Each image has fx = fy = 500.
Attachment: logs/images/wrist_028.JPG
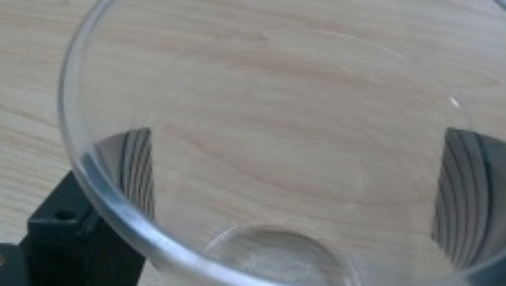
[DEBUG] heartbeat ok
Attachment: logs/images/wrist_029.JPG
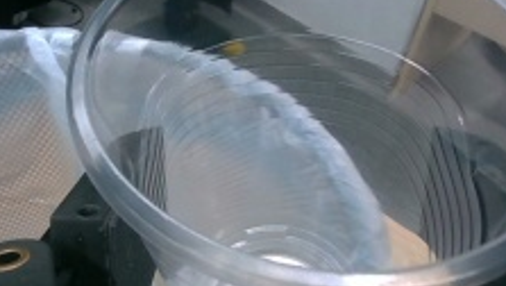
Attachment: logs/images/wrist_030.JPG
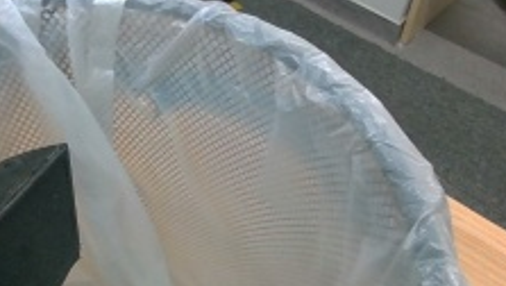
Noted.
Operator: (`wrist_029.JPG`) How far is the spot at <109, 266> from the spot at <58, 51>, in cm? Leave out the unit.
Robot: 18.5
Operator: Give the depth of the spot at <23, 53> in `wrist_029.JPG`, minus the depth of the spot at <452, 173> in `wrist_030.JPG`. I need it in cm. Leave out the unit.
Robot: -104.9
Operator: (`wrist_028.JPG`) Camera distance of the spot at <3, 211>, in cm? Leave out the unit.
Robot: 15.7
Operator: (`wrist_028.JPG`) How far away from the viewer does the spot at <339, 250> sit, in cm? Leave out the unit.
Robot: 14.4
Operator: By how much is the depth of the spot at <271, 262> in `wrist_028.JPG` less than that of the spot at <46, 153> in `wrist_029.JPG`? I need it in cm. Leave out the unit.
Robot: 13.2
